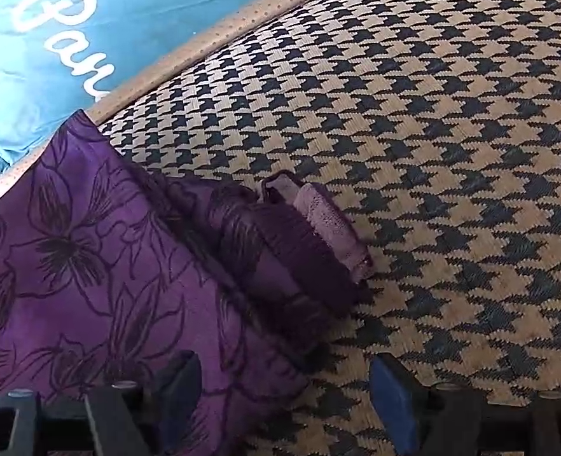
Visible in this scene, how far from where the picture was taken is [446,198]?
0.715 feet

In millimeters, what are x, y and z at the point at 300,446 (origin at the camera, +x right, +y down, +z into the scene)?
(8, 89, 179)

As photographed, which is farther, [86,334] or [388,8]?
[388,8]

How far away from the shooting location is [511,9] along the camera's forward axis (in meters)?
0.266

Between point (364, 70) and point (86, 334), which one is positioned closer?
point (86, 334)

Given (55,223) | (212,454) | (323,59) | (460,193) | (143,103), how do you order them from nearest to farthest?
1. (212,454)
2. (460,193)
3. (55,223)
4. (323,59)
5. (143,103)

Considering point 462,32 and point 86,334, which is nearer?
point 86,334

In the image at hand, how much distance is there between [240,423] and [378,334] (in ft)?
0.228

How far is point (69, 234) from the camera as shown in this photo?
0.264 meters

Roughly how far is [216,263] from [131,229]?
6.5 centimetres

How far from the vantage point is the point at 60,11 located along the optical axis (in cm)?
38.3

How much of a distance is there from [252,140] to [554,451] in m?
0.264

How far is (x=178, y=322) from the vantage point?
19.6cm

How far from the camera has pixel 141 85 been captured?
1.333ft

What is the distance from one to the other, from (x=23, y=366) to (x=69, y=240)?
0.080 meters

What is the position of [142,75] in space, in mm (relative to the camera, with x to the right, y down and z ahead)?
(-128, -144, 415)

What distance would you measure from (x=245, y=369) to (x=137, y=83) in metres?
0.330

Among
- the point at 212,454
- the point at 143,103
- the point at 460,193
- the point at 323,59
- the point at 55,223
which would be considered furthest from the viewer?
the point at 143,103

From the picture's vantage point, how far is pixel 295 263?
19.6cm

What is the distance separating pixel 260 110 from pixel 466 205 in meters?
0.159

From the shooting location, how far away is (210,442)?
6.47 inches

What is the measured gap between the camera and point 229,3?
40.4 centimetres

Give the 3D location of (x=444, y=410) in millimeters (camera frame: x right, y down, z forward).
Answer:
(31, 34, 79)
